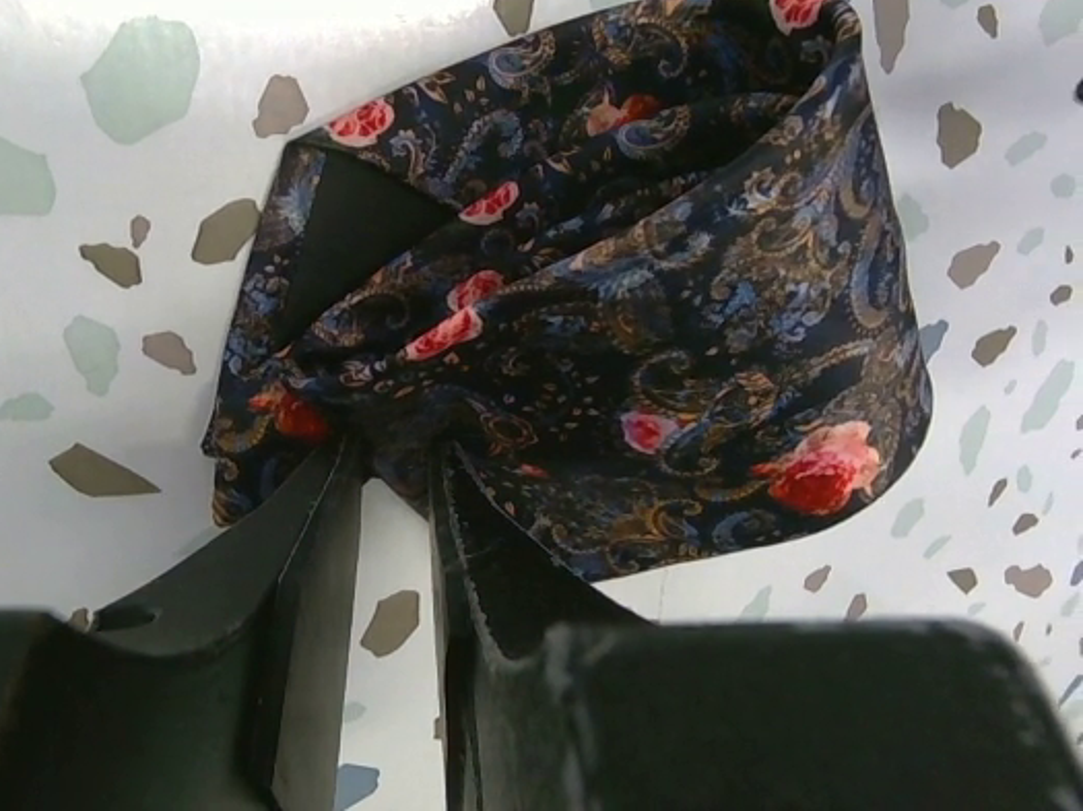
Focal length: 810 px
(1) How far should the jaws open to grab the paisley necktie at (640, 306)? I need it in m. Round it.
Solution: 0.11 meters
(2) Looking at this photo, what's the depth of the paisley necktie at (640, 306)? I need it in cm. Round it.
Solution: 11 centimeters
